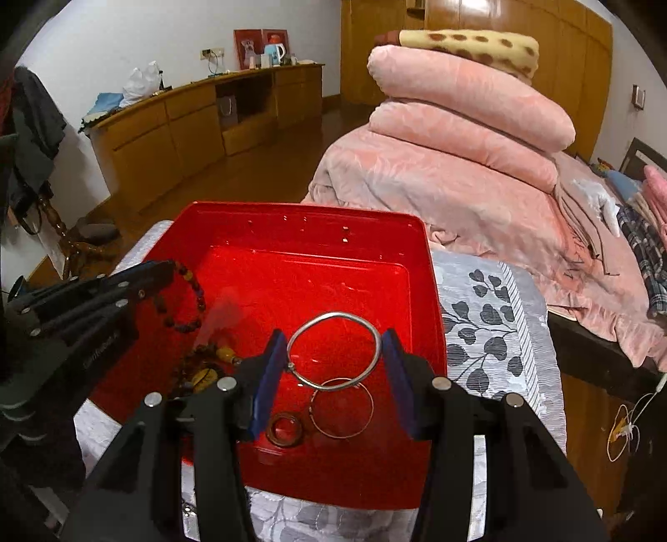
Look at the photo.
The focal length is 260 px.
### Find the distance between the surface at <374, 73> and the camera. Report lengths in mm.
589 mm

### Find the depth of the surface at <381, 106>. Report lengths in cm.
68.8 cm

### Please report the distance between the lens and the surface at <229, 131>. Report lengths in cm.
146.9 cm

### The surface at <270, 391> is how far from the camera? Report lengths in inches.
3.4 in

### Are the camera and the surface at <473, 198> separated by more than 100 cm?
no

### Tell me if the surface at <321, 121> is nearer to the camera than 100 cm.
no

